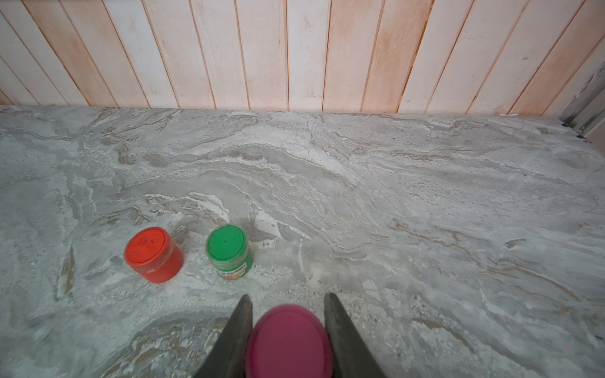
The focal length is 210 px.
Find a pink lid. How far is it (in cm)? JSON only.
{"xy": [288, 351], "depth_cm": 7.6}
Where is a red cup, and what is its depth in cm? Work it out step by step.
Pixel: (152, 252)
Edge pixels: (134, 235), (174, 275)
Span in pixels = √((174 − 134)² + (275 − 235)²) = 57 px
True span ≈ 4.6 cm
Depth = focal length × true span ÷ span in pixels = 210 × 4.6 ÷ 57 = 16.9 cm
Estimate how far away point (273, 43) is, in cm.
34.4
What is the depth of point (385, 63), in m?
0.34
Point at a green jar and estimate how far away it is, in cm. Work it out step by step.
Pixel: (227, 247)
Edge pixels: (219, 227), (239, 276)
Span in pixels = √((239 − 219)² + (276 − 227)²) = 53 px
True span ≈ 4.3 cm
Depth = focal length × true span ÷ span in pixels = 210 × 4.3 ÷ 53 = 17.0 cm
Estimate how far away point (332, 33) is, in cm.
32.4
